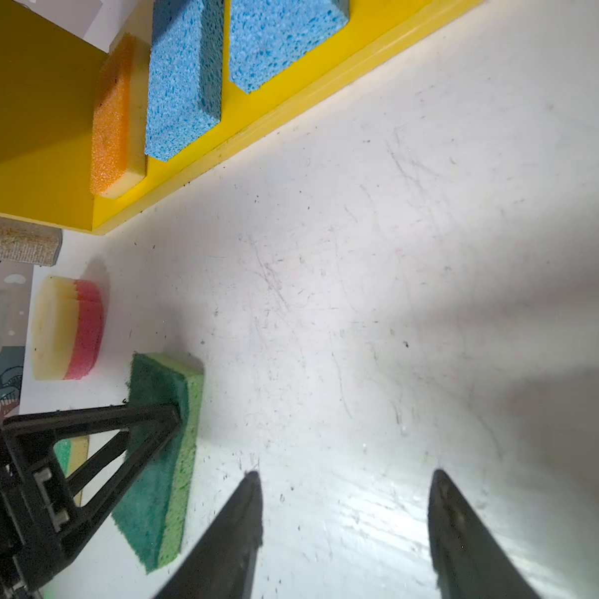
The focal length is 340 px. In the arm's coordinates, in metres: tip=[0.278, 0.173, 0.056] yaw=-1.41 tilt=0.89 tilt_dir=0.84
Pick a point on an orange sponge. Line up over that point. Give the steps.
Orange sponge: at (116, 119)
Where the gripper would land: (414, 451)
Gap right in the image ≈ -0.238 m
Gap up in the image ≈ 0.219 m
Image right, in the arm's axes = (cos(yaw), sin(yaw)) = (cos(-1.41), sin(-1.41)) = (0.160, -0.987)
Image up, in the arm's axes = (-sin(yaw), cos(yaw)) = (0.987, 0.160)
Move = gap right * image right + gap up * image up = -0.238 * (0.160, -0.987) + 0.219 * (0.987, 0.160) = (0.178, 0.270) m
Target = tip + move = (0.278, 0.173) + (0.178, 0.270) = (0.456, 0.443) m
Length of the move = sqrt(0.178^2 + 0.270^2) = 0.323 m
Lined up to begin with (within 0.02 m)? 0.323 >= 0.02, so no
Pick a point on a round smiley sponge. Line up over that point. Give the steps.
Round smiley sponge: at (68, 330)
Where the gripper would land: (414, 451)
Gap right in the image ≈ -0.349 m
Gap up in the image ≈ 0.063 m
Image right, in the arm's axes = (cos(yaw), sin(yaw)) = (cos(-1.41), sin(-1.41)) = (0.160, -0.987)
Image up, in the arm's axes = (-sin(yaw), cos(yaw)) = (0.987, 0.160)
Move = gap right * image right + gap up * image up = -0.349 * (0.160, -0.987) + 0.063 * (0.987, 0.160) = (0.006, 0.355) m
Target = tip + move = (0.278, 0.173) + (0.006, 0.355) = (0.284, 0.528) m
Length of the move = sqrt(0.006^2 + 0.355^2) = 0.355 m
Lined up to begin with (within 0.02 m)? 0.355 >= 0.02, so no
